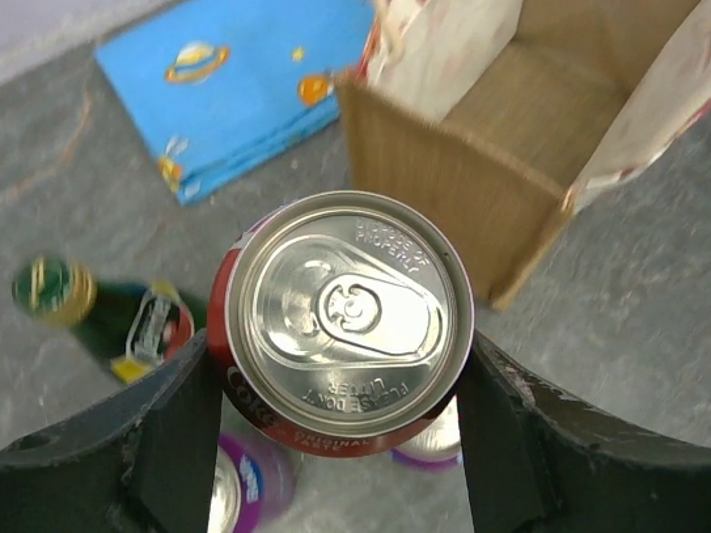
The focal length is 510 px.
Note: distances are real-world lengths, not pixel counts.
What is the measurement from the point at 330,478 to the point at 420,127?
232 millimetres

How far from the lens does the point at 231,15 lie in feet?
1.506

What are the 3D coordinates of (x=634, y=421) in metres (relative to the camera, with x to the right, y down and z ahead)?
(0.186, 0.103, 0.339)

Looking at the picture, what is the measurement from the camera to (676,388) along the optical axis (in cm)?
34.4

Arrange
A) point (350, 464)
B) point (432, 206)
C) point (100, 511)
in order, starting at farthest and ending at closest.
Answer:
point (350, 464) → point (432, 206) → point (100, 511)

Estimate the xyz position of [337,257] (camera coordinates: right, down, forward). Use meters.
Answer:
(-0.004, -0.002, 0.117)

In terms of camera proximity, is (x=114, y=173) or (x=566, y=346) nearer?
(x=566, y=346)

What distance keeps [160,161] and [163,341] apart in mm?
204

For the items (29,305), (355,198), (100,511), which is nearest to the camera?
(100,511)

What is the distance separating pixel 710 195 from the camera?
1.273ft

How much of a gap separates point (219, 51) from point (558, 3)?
279 millimetres

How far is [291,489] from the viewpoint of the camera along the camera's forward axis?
0.330 m

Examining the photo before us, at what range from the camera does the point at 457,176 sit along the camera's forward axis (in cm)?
26.6

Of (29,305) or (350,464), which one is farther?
(350,464)

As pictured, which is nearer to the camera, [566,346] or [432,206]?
[432,206]

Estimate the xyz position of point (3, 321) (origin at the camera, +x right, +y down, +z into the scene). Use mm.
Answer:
(-273, 43, 389)

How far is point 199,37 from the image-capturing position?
0.452 m

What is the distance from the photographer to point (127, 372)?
0.836 ft

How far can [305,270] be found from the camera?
11.6 centimetres

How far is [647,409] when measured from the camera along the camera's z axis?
34.1 centimetres

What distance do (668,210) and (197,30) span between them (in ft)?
1.376

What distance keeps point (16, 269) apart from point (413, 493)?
0.349 m

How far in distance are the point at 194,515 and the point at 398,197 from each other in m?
0.248
